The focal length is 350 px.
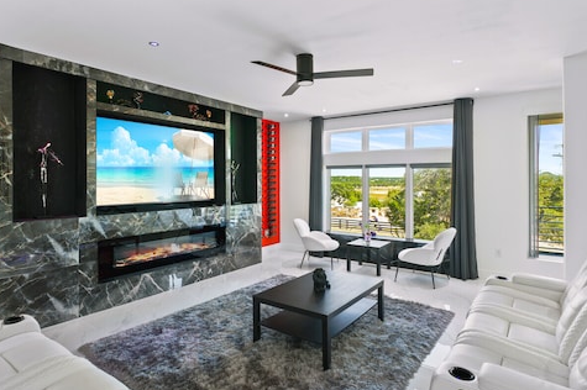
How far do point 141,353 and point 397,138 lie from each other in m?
5.19

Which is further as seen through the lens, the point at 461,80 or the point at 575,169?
the point at 461,80

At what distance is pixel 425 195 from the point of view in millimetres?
6105

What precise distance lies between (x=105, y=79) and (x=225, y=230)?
2.77 metres

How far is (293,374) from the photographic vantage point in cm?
267

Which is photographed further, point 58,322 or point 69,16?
point 58,322

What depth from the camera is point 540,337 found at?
2.37 metres

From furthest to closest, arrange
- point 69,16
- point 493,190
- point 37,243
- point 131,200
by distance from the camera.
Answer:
point 493,190 > point 131,200 > point 37,243 > point 69,16

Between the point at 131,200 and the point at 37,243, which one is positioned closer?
the point at 37,243

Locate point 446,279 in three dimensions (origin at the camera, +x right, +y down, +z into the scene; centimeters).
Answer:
(230, 127, 544)

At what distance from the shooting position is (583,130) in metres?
3.57

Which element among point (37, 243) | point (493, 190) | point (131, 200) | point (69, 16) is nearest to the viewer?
point (69, 16)

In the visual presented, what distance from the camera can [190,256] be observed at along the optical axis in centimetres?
514

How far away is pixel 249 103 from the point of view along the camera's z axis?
567 centimetres

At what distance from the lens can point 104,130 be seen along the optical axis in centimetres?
412

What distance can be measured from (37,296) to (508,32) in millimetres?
5071

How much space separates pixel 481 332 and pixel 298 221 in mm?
4318

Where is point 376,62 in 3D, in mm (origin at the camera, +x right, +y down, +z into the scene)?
(878, -1422, 3761)

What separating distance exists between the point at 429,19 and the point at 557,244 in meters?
4.18

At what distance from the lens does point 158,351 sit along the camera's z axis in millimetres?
3003

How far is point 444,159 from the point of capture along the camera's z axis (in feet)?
19.2

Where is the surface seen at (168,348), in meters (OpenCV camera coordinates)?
(-1.08, 1.33, 3.05)

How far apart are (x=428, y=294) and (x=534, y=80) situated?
3.05 metres
